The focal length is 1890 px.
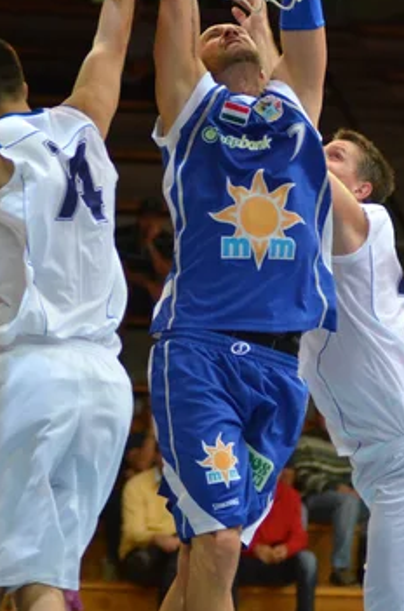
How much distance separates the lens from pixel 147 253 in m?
15.6

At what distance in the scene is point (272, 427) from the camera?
252 inches

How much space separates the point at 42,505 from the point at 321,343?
156 centimetres

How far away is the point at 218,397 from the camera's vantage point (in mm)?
6271

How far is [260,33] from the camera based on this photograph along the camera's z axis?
7.09 meters

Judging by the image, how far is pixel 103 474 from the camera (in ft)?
20.7

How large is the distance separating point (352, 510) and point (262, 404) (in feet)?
22.3

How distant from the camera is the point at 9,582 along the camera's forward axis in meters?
6.03

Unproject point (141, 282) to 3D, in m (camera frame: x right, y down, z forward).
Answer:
(-0.49, -0.19, 15.47)

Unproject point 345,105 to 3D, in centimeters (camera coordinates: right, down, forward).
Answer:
(139, -194, 1826)

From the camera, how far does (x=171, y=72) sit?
257 inches

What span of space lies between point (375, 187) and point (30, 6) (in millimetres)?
16075

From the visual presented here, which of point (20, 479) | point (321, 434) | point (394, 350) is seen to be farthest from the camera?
point (321, 434)

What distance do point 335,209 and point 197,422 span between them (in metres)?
1.14

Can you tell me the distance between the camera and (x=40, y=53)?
21.2 m

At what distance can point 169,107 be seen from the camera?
21.4 ft

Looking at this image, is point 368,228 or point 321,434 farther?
point 321,434

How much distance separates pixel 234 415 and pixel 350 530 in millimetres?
6911

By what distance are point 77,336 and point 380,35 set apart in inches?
677

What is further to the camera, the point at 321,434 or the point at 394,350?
the point at 321,434

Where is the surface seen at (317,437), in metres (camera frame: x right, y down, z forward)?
(0.85, 0.97, 13.92)

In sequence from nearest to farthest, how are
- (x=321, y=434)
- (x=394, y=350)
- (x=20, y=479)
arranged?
(x=20, y=479), (x=394, y=350), (x=321, y=434)
